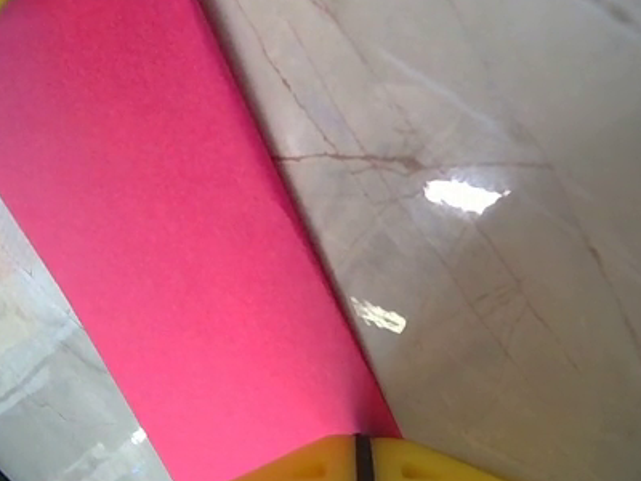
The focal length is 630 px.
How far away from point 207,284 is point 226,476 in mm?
58

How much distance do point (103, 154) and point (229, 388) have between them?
0.046 meters

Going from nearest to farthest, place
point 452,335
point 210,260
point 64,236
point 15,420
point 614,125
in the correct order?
1. point 614,125
2. point 452,335
3. point 210,260
4. point 64,236
5. point 15,420

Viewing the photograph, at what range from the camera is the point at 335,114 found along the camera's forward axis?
0.065 metres

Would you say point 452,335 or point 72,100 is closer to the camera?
point 452,335

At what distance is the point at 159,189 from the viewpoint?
9.6 centimetres

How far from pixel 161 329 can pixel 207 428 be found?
24 millimetres

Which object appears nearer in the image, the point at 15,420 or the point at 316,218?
the point at 316,218

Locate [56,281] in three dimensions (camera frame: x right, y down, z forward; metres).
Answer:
(-0.061, 0.009, 0.150)

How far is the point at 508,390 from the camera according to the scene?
0.224 feet

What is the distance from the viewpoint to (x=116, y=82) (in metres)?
0.090

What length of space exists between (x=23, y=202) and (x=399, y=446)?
98mm

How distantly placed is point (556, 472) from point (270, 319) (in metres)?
0.044

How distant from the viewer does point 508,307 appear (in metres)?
0.062

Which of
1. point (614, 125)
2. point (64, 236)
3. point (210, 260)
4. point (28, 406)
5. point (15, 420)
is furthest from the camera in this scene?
point (15, 420)

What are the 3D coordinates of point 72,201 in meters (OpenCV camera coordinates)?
(-0.046, -0.007, 0.121)

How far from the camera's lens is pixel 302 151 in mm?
71

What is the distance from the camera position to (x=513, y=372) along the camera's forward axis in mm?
66

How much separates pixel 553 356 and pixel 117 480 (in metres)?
0.189

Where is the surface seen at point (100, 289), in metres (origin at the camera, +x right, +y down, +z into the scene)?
(-0.046, 0.010, 0.133)

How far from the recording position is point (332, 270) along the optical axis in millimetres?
78

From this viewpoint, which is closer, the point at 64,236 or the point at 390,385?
the point at 390,385

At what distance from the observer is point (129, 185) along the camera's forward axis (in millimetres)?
102
